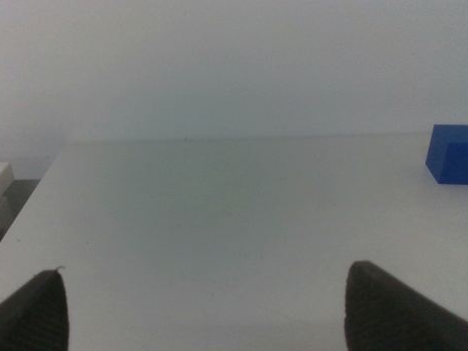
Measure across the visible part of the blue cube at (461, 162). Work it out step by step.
Physical span ≈ 6.6 cm
Edge pixels: (461, 184), (463, 124)
Span in the image = sqrt((463 - 461)^2 + (184 - 124)^2) = 60 px
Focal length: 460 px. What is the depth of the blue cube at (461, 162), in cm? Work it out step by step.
Distance = focal length * physical span / span in the image = 460 * 6.6 / 60 = 50.6 cm
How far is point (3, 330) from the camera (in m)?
0.09
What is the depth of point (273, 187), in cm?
51.2
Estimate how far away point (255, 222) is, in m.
0.45
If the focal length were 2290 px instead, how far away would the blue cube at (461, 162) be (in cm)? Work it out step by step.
Distance = focal length * physical span / span in the image = 2290 * 6.6 / 60 = 251.9 cm
